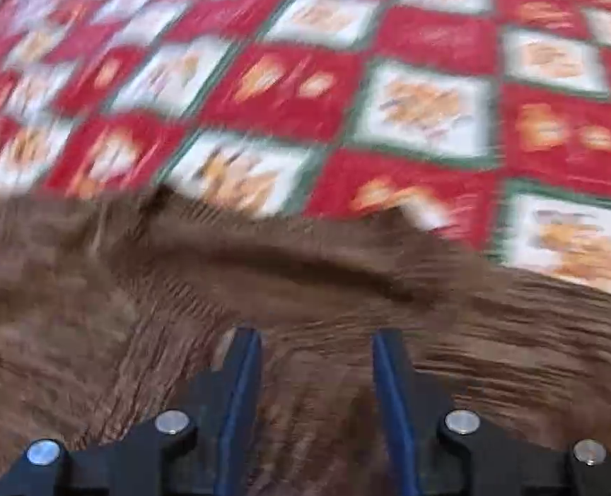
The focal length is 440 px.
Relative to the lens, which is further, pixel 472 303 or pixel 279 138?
pixel 279 138

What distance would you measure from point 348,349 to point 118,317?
10.6cm

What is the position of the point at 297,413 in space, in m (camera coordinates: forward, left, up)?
(0.151, 0.003, -0.061)

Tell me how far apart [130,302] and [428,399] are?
0.15 metres

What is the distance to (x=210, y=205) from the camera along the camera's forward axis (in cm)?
21.8

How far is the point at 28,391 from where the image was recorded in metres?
0.17

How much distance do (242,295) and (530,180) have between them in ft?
0.51

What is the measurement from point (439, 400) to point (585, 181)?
183 mm

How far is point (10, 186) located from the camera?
0.26 m

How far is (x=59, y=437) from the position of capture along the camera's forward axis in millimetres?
155

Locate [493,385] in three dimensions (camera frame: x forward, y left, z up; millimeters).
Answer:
(147, -70, -53)

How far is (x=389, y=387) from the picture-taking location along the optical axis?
8.9cm

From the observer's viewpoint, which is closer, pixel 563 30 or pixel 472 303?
pixel 472 303

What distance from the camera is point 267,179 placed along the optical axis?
226 millimetres

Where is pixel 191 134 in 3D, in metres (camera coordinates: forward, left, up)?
(0.258, 0.071, 0.070)

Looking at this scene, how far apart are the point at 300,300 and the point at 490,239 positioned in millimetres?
91

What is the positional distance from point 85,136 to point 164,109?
0.206 feet

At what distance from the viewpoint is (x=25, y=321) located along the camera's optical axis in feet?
0.62

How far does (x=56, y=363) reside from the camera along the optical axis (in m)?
0.18

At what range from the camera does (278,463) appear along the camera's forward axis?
140 millimetres
